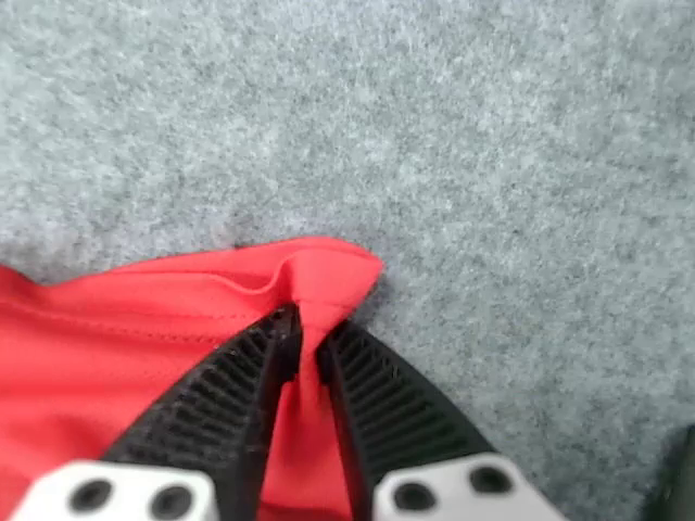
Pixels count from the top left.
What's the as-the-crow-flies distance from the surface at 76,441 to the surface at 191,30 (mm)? Roughly 99 millimeters in a straight line.
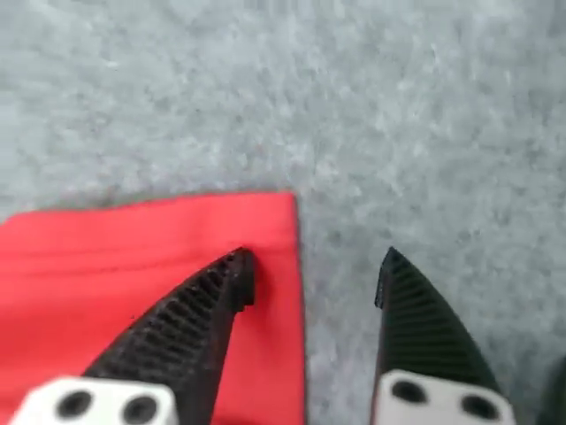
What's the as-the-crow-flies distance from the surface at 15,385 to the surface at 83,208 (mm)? Roughly 56 millimeters in a straight line.
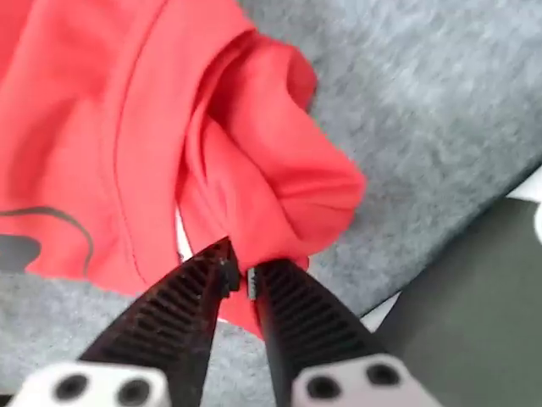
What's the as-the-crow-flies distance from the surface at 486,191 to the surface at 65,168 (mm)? Roughly 180 millimeters in a straight line.
